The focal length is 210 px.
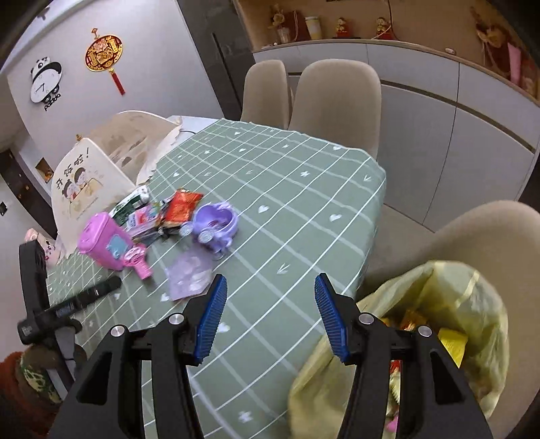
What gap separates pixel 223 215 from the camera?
293 mm

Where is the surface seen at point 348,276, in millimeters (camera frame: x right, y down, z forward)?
(88, 55, 220)

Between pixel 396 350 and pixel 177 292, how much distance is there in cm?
27.2

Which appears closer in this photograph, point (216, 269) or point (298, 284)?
point (298, 284)

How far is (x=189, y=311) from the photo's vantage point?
3.31 inches

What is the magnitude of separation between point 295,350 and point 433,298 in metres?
0.157

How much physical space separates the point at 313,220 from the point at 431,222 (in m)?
1.093

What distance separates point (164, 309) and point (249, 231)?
168mm

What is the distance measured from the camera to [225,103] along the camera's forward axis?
181.4 cm

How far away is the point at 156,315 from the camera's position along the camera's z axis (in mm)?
246

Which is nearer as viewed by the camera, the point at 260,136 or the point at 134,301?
the point at 134,301

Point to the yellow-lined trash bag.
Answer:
[455,304]

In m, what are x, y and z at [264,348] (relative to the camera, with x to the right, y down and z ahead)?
(-0.006, 0.128, 0.194)

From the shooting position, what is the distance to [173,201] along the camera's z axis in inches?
13.40

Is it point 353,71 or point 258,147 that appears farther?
point 353,71

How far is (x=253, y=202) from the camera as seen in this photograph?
1.098 ft

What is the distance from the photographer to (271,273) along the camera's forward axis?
248 millimetres

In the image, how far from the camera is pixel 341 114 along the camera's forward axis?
26.11 inches
